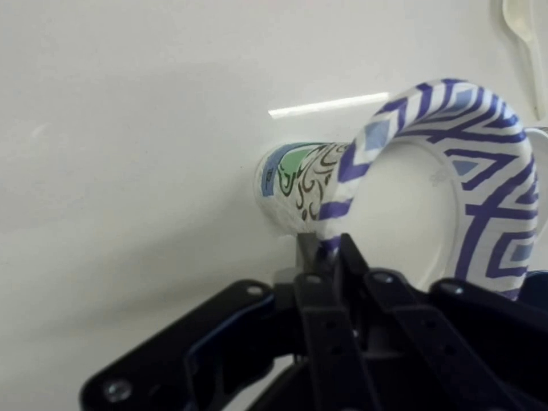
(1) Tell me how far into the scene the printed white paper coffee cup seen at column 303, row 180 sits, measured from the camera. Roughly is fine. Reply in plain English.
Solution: In camera coordinates, the printed white paper coffee cup seen at column 303, row 180 has a depth of 0.23 metres.
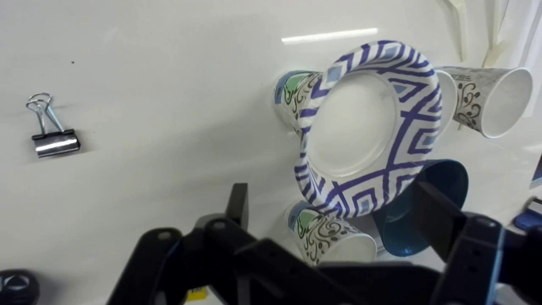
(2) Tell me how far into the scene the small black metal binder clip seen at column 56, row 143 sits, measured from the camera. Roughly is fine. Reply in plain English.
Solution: In camera coordinates, the small black metal binder clip seen at column 56, row 143 has a depth of 0.28 metres.
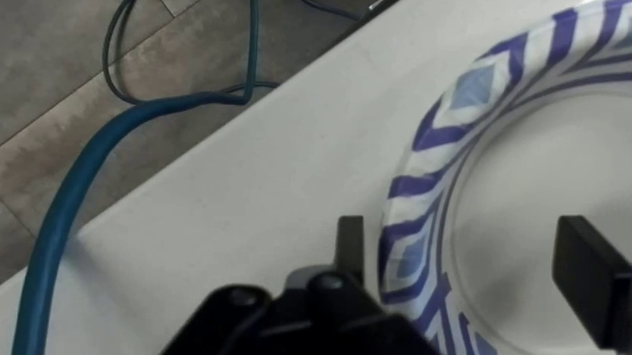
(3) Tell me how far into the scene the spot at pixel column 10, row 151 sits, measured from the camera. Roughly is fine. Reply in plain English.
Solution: In camera coordinates, the spot at pixel column 10, row 151 has a depth of 1.06 metres.
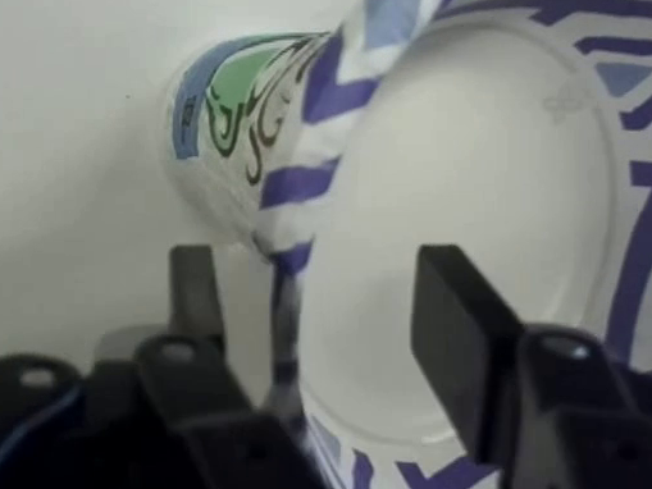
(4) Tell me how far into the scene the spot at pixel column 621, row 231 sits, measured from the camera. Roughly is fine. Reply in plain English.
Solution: In camera coordinates, the spot at pixel column 621, row 231 has a depth of 0.24 metres.
